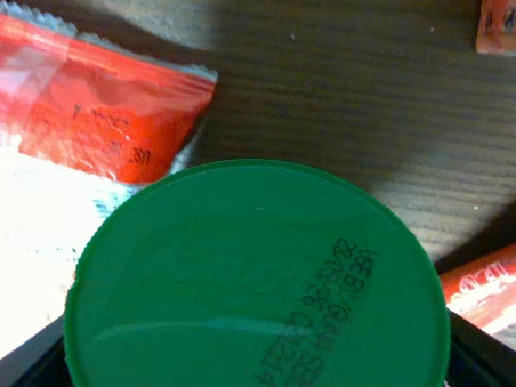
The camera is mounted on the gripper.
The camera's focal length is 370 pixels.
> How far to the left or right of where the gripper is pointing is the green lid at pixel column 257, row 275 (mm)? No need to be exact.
right by 3 mm
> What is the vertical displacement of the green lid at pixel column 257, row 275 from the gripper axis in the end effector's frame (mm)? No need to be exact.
up by 30 mm
